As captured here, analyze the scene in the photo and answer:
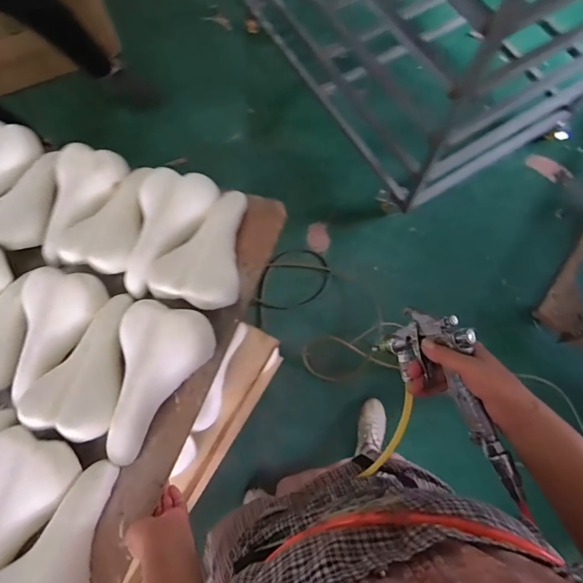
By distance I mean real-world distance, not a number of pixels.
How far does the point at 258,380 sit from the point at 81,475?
0.478 m

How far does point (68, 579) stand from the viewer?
548 millimetres

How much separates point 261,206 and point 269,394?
0.776 m

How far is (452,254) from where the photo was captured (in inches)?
58.96

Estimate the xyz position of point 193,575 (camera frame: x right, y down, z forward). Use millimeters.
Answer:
(-116, 339, 475)

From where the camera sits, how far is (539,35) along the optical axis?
1.275 m

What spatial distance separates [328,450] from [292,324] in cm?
44.2

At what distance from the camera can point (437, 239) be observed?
4.948 ft

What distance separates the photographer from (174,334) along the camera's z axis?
2.089 ft

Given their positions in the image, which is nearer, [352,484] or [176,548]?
[176,548]

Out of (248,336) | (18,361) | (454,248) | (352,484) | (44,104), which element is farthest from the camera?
(44,104)

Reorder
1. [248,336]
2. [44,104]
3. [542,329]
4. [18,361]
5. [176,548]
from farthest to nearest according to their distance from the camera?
[44,104] > [542,329] > [248,336] > [18,361] > [176,548]

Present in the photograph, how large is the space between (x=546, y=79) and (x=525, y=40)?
0.181 metres

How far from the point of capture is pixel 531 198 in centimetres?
148.0

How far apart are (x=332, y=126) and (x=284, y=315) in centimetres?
81.0

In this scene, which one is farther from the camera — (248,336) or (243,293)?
(248,336)

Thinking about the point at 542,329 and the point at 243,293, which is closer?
the point at 243,293

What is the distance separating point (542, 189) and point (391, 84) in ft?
2.485

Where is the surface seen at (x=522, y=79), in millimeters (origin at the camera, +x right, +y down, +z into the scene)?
(841, -773, 1439)

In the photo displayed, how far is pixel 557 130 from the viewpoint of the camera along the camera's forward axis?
147.2 cm

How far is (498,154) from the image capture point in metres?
1.447

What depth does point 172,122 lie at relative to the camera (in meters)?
1.799

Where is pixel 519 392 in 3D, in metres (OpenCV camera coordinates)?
(0.239, 0.106, 0.416)
